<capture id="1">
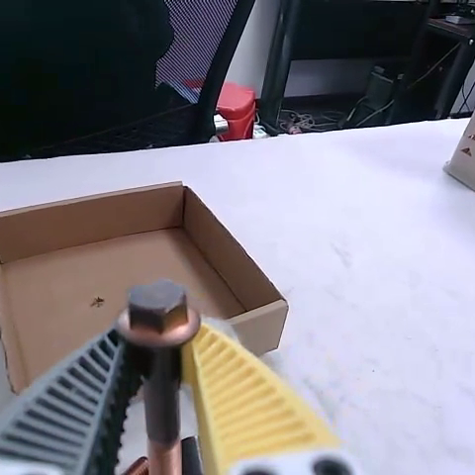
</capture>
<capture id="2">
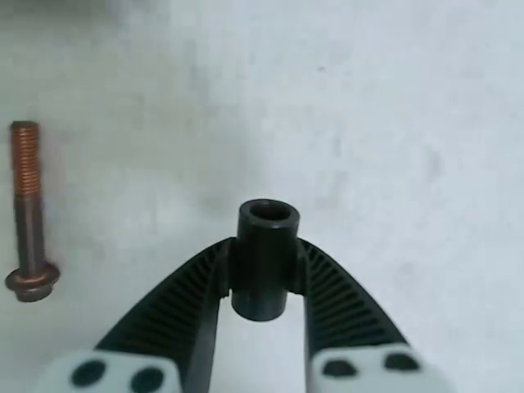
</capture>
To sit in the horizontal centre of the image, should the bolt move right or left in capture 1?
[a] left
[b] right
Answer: [b]
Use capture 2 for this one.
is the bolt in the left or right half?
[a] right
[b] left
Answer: [b]
